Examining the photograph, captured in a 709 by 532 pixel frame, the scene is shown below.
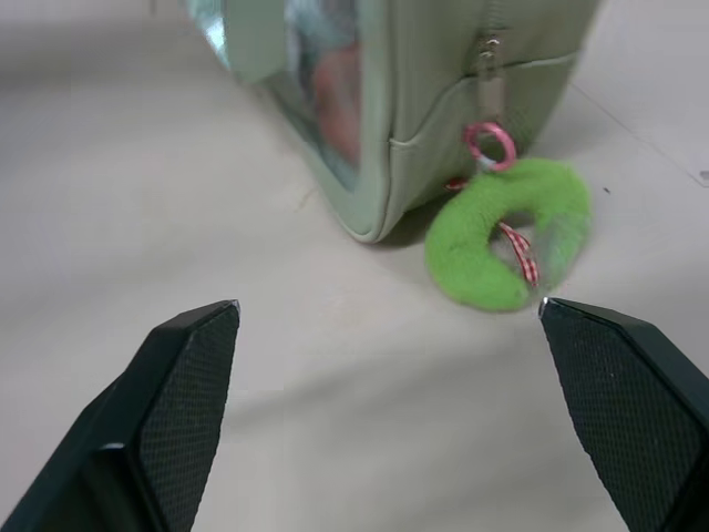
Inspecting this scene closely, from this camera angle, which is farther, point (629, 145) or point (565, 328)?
point (629, 145)

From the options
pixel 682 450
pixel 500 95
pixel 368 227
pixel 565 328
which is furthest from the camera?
pixel 368 227

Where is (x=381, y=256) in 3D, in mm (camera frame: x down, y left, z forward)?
(-4, -15, 193)

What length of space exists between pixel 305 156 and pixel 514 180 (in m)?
0.104

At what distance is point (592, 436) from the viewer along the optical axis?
0.081 metres

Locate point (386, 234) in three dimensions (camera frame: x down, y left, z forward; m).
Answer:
(-0.014, -0.017, 0.197)

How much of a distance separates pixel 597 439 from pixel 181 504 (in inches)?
2.87

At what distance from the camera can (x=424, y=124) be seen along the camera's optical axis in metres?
0.154

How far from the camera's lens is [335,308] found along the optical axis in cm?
18.4

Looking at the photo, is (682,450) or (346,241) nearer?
(682,450)

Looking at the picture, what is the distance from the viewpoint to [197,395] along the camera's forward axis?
0.245 ft

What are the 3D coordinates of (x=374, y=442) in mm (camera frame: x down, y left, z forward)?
(61, -9, 150)

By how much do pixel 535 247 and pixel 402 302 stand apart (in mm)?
63

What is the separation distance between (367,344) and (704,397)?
0.400ft

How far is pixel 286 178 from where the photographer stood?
22.1 centimetres

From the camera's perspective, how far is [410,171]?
17.3 cm

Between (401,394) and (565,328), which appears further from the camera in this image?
(401,394)

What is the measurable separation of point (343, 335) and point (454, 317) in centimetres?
4.5

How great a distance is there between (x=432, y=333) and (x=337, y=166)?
8.9 centimetres

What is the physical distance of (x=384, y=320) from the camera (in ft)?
0.589

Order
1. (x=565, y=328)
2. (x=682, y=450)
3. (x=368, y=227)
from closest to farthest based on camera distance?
1. (x=682, y=450)
2. (x=565, y=328)
3. (x=368, y=227)

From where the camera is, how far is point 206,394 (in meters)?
0.079

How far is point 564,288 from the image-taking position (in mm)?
180
